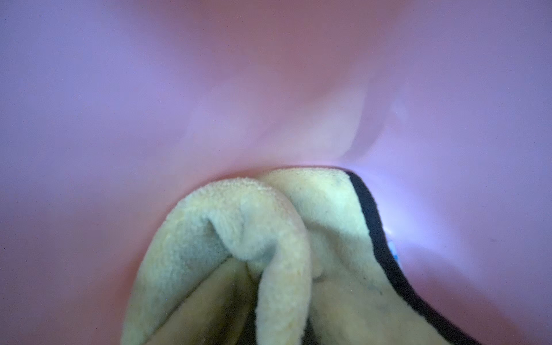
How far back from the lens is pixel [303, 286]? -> 6.7 cm, roughly.
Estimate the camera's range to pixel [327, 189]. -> I'd say 10.7 cm.
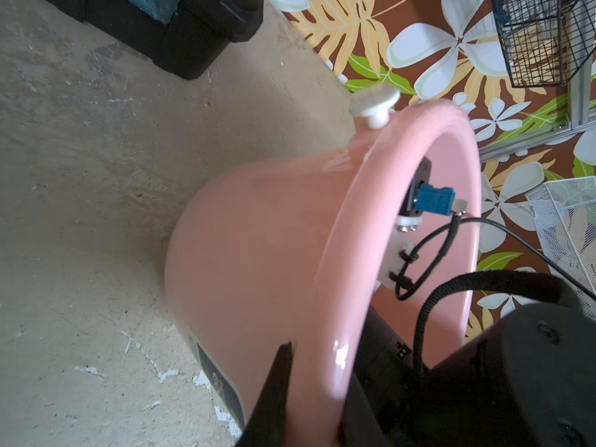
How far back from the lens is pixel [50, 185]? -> 19.8 cm, roughly.
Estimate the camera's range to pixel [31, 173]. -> I'd say 19.2 cm.
